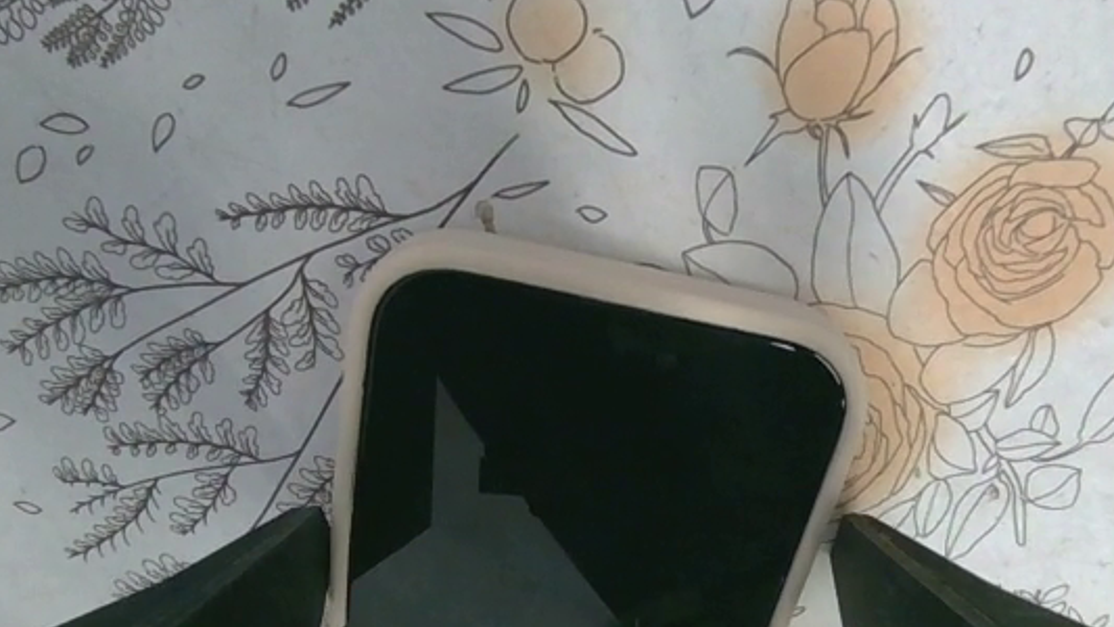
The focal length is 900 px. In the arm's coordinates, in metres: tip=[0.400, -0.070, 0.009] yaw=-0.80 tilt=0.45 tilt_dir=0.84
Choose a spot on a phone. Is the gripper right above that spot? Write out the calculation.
Phone: at (602, 416)
Going straight down, the gripper lands at: (584, 527)
Gap right in the image: about 0.002 m
Gap up in the image: about 0.023 m
Image right, in the arm's axes = (cos(yaw), sin(yaw)) = (cos(-0.80), sin(-0.80)) = (0.697, -0.717)
Image up, in the arm's axes = (-sin(yaw), cos(yaw)) = (0.717, 0.697)
Move = gap right * image right + gap up * image up = 0.002 * (0.697, -0.717) + 0.023 * (0.717, 0.697) = (0.018, 0.015) m
New position = tip + move = (0.400, -0.070) + (0.018, 0.015) = (0.418, -0.055) m
Distance to move = sqrt(0.018^2 + 0.015^2) = 0.023 m
Lined up (within 0.02 m)? 0.023 >= 0.02, so no
